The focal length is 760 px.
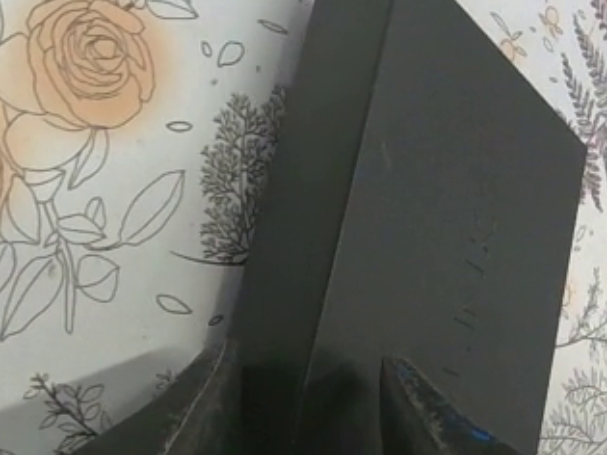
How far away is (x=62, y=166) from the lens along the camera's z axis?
5.63 inches

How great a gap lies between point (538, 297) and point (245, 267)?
3.65 inches

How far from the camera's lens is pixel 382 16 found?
0.159 m

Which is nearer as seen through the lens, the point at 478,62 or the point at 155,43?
the point at 155,43

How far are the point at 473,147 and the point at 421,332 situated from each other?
0.048 metres

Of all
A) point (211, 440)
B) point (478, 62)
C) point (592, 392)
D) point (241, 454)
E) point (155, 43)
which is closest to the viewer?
point (211, 440)

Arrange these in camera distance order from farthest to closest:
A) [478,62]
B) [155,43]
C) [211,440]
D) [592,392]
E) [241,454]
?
[592,392]
[478,62]
[155,43]
[241,454]
[211,440]

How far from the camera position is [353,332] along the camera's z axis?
0.150 metres

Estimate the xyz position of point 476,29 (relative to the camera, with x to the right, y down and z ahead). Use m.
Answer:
(0.041, -0.047, 0.183)

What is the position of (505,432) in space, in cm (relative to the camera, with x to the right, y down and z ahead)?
(5.3, 5.4, 19.4)

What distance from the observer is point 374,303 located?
155 millimetres

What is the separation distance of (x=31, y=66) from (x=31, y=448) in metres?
0.069

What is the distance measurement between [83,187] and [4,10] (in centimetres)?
3.4

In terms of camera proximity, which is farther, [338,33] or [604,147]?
[604,147]

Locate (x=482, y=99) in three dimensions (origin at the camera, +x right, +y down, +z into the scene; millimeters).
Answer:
(44, -31, 186)

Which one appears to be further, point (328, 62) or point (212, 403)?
point (328, 62)

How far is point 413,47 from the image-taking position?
0.164m

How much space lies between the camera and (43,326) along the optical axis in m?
0.139

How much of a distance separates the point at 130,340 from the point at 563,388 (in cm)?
17.4

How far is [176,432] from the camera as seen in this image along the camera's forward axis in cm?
9.9

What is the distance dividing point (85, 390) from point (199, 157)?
5.4cm

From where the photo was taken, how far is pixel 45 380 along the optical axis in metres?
0.138

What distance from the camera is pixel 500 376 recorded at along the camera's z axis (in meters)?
0.192
